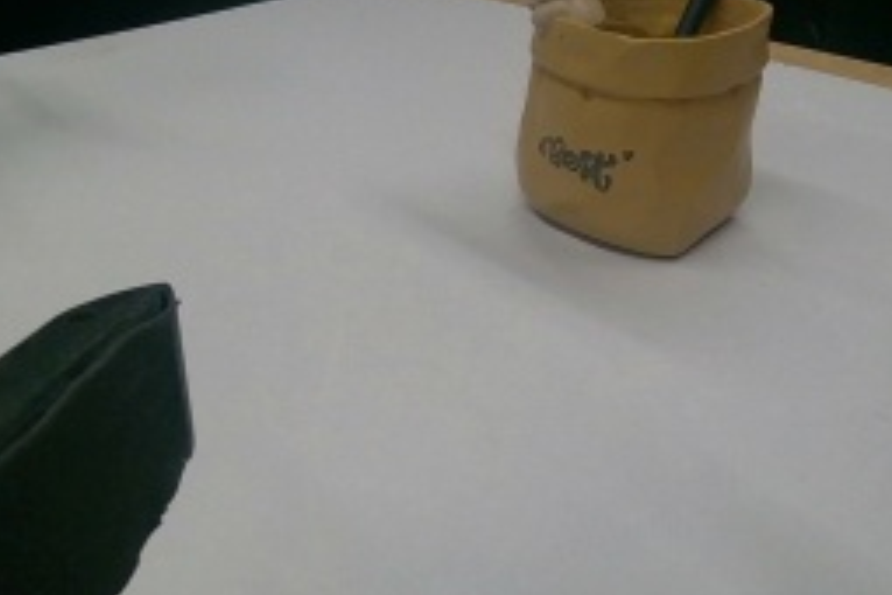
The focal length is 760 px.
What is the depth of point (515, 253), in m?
0.271
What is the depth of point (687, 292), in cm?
24.7
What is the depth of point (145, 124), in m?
0.395
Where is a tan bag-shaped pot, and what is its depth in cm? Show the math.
Position in the image: (641, 124)
Edge pixels: (526, 102), (748, 128)
Size in the image = √((748 - 526)² + (128 - 102)²) = 224 px
Actual size ≈ 7.5 cm
Depth = focal length · actual size / size in the image = 760 · 7.5 / 224 = 25.4 cm
